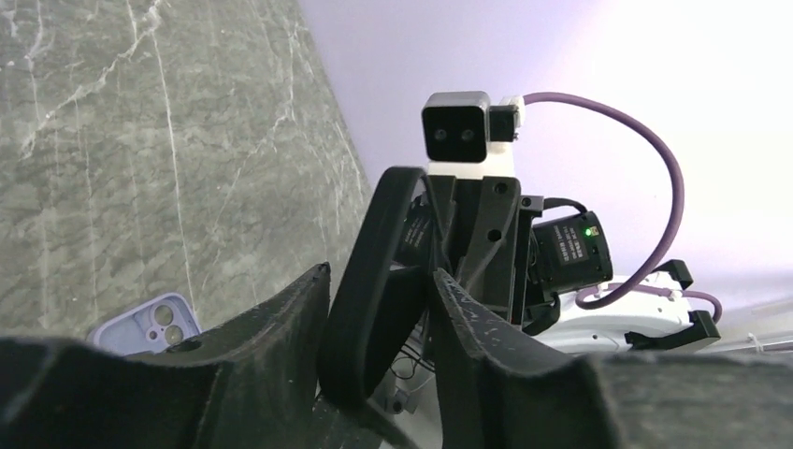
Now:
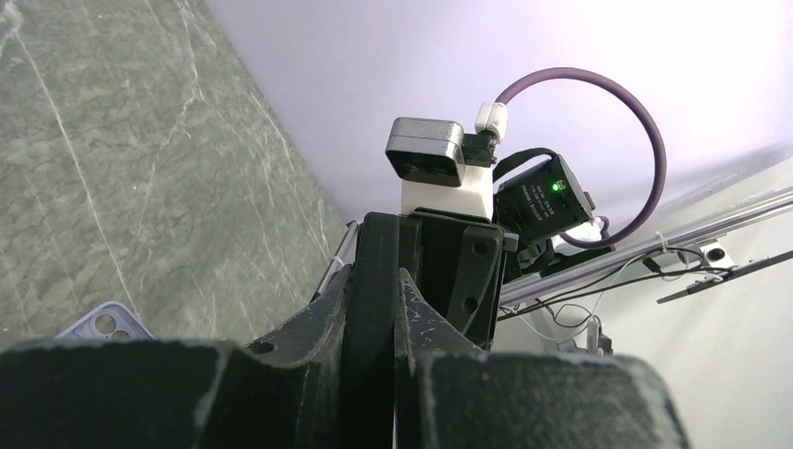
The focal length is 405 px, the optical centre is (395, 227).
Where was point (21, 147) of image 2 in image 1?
[132, 130]
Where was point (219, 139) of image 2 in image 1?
[300, 159]
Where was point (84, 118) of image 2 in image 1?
[189, 115]
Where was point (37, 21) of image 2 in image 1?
[171, 26]
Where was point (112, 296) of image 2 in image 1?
[176, 289]
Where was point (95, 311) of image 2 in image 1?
[157, 299]
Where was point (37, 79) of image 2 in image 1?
[160, 73]
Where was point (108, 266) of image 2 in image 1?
[178, 257]
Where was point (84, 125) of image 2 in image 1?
[188, 121]
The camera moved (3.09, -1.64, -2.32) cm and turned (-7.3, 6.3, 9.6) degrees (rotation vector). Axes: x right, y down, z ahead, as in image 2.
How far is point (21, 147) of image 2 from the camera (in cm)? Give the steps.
Same point in image 1: (132, 130)
Lens distortion: small
Corrected for the turn = (132, 130) rotated by (7.3, -6.3, -9.6) degrees = (34, 118)
Disparity in y = 118 - 147 = -29 px
Pixels from centre = 118 - 227 = -109 px
Depth = (focal length × move down - pixels from centre × move ahead) / disparity = (405 × (-1.64) - (-109) × (-2.32)) / (-29) = (-664.2 - 252.88) / (-29) = -917.08 / (-29) = 31.6 cm
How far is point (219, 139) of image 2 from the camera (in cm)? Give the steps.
Same point in image 1: (300, 159)
Lens distortion: small
Corrected for the turn = (300, 159) rotated by (7.3, -6.3, -9.6) degrees = (233, 123)
Disparity in y = 123 - 139 = -16 px
Pixels from centre = 123 - 227 = -104 px
Depth = (focal length × move down - pixels from centre × move ahead) / disparity = (405 × (-1.64) - (-104) × (-2.32)) / (-16) = (-664.2 - 241.28) / (-16) = -905.48 / (-16) = 56.6 cm
